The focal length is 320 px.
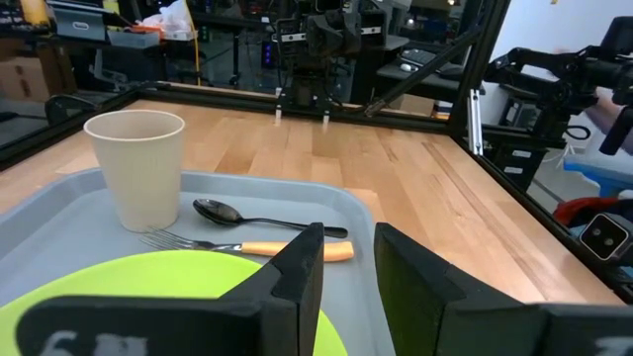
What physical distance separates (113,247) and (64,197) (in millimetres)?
93

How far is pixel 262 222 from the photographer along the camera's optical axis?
36.8 cm

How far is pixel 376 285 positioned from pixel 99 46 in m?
1.834

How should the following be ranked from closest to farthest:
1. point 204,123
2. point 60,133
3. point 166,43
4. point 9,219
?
point 9,219 → point 60,133 → point 204,123 → point 166,43

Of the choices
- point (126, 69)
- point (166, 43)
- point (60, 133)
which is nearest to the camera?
point (60, 133)

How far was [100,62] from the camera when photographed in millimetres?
2177

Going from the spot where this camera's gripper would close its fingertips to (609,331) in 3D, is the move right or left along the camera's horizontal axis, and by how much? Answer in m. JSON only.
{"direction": "right", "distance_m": 0.022}

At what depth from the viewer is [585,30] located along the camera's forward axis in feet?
7.136

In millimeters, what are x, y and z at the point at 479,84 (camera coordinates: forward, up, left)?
(664, 201, -334)

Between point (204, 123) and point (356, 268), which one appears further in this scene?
point (204, 123)

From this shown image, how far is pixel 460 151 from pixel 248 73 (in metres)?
3.170

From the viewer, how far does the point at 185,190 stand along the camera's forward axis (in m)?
0.389

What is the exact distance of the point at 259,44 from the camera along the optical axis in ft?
10.943

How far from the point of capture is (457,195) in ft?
1.599

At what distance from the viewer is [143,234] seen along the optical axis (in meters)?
0.320

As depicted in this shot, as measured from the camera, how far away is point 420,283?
0.213 ft

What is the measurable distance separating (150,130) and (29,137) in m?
0.240

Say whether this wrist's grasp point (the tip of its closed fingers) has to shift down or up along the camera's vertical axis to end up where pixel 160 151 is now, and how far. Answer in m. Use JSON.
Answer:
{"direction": "up", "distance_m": 0.044}

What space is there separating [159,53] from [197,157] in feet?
5.237

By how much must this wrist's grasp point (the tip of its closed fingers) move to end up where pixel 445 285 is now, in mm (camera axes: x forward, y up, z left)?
(-46, -2, -15)

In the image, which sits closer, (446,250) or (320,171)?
(446,250)

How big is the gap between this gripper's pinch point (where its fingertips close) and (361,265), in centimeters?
23.1

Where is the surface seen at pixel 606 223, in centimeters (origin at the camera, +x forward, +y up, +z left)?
(36.5, -5.0, -33.2)

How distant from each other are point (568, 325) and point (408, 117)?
758mm

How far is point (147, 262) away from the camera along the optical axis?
0.259 metres

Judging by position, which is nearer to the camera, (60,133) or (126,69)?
(60,133)

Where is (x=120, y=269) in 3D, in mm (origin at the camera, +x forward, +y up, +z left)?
(250, -70, 158)
